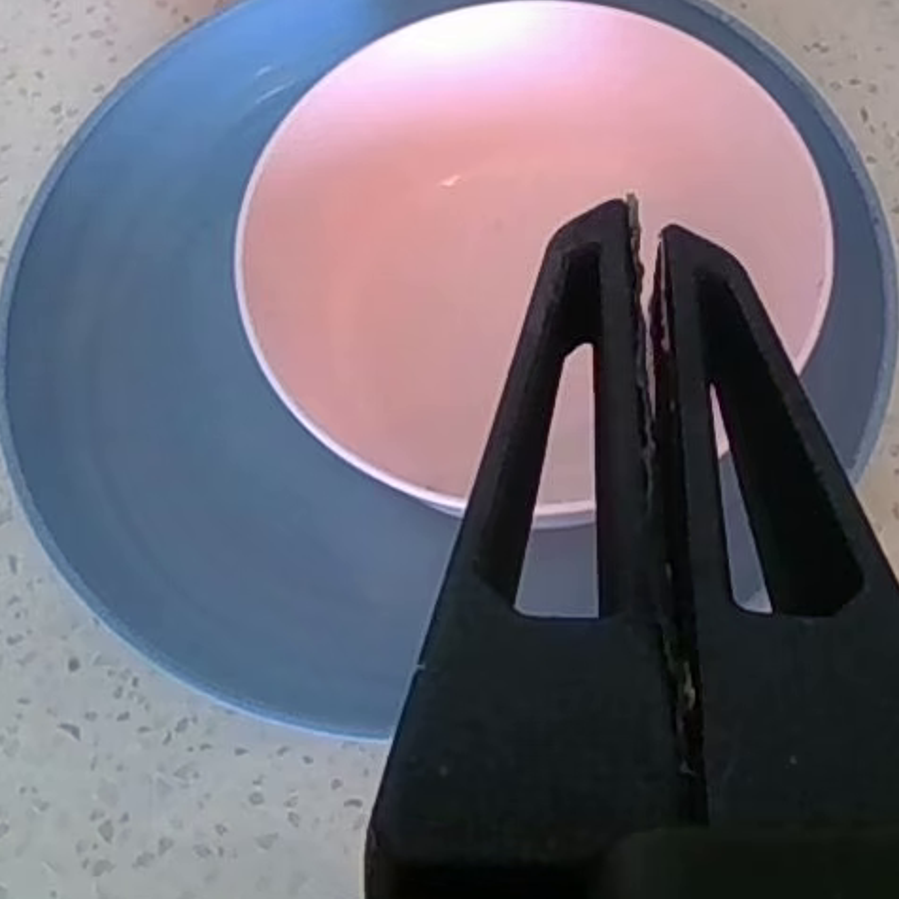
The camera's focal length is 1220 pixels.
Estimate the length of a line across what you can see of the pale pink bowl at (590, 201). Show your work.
Real span ≈ 11.9 cm
Opposite edges: (252, 343), (787, 119)
Span in pixels = √((787 - 252)² + (343 - 119)²) = 580 px
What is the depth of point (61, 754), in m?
0.252
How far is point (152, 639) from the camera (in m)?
0.237
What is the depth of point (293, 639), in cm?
24.7
